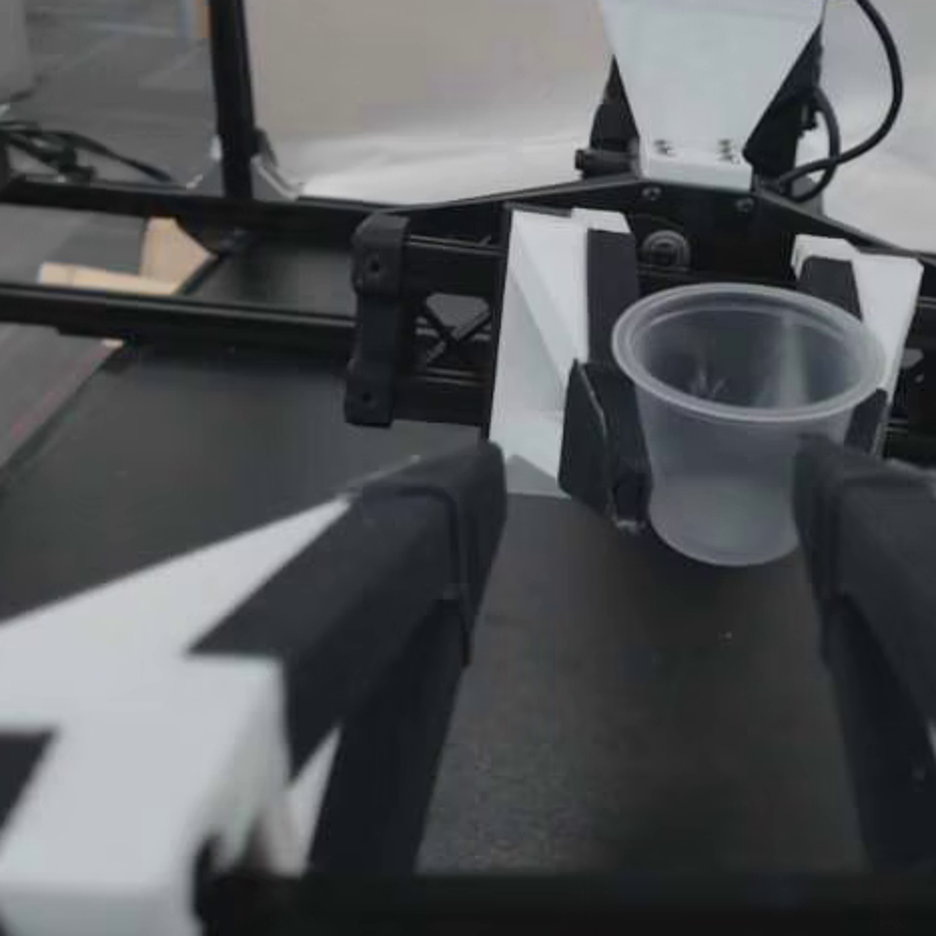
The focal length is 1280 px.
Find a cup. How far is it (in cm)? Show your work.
Location: (742, 369)
Edge pixels: (657, 531), (780, 290)
Size in the image = sqrt((780 - 657)**2 + (531 - 290)**2) = 271 px
Real size ~ 5.1 cm
Distance = focal length * real size / size in the image = 1280 * 5.1 / 271 = 24.1 cm
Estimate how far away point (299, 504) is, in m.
0.633
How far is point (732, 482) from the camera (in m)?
0.219
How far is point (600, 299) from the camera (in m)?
0.258
